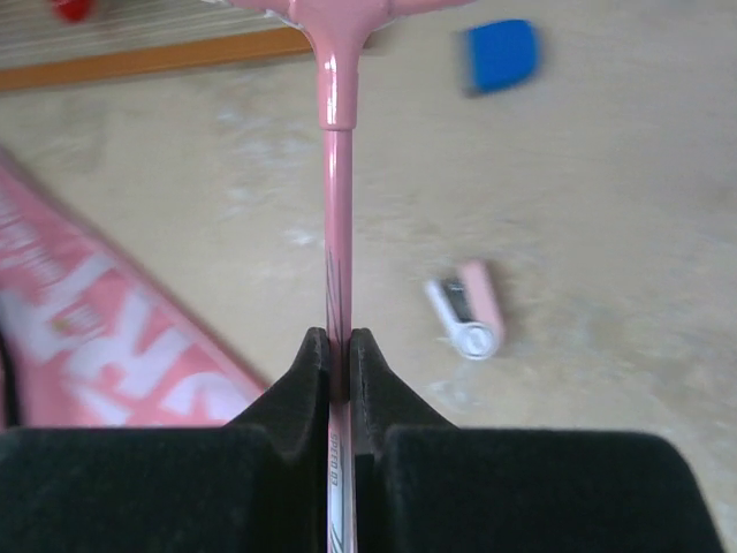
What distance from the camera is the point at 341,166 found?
11.6 cm

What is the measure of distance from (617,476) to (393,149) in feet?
1.233

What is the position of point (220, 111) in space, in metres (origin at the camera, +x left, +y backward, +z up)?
(0.133, -0.443, 0.148)

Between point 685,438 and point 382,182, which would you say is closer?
point 685,438

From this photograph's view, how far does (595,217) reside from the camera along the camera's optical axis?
34.5 centimetres

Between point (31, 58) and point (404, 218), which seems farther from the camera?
point (31, 58)

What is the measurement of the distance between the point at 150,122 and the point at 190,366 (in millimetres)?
236

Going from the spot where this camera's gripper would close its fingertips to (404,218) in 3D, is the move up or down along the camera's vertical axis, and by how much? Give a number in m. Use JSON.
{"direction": "up", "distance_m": 0.062}

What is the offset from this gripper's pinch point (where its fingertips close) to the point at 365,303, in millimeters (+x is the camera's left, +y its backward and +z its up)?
(-6, -245, -4)

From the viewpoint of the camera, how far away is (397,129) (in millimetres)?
391

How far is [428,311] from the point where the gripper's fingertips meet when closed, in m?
0.235

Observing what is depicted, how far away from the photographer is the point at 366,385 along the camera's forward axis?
0.097 meters

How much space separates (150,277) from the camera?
1.517 feet

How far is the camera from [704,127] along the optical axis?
1.071 ft

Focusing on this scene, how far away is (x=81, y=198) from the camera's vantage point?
49.3cm

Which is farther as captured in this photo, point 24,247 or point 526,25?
point 24,247

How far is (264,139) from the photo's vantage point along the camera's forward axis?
42.8 centimetres

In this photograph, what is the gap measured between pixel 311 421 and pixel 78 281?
1.473 feet

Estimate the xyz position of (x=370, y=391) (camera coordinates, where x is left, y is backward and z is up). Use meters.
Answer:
(0.000, -0.093, -0.021)

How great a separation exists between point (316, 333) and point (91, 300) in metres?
0.389

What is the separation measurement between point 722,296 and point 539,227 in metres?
0.118

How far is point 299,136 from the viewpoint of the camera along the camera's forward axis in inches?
16.43

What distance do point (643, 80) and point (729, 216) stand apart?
0.104 metres

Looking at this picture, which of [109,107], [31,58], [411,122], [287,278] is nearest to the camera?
[411,122]

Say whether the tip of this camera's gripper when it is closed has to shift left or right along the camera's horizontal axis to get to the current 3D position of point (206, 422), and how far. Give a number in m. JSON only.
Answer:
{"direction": "left", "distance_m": 0.125}

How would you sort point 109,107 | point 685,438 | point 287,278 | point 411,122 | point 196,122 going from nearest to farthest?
point 685,438 → point 411,122 → point 287,278 → point 196,122 → point 109,107

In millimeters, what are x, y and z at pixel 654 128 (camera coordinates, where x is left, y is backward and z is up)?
(-187, -335, 97)
